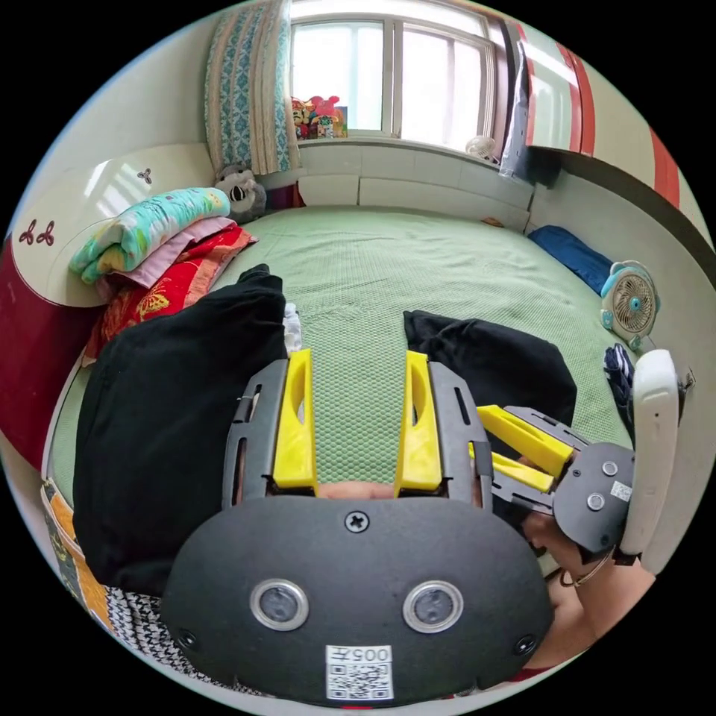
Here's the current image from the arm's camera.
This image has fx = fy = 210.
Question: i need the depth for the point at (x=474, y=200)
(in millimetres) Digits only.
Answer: 1403

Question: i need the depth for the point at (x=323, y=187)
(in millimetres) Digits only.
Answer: 1343

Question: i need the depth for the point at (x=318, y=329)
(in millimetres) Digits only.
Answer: 473

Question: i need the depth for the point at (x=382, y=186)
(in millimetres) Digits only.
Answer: 1362

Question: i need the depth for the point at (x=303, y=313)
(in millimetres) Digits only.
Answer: 514

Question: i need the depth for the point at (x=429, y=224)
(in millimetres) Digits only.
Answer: 1193

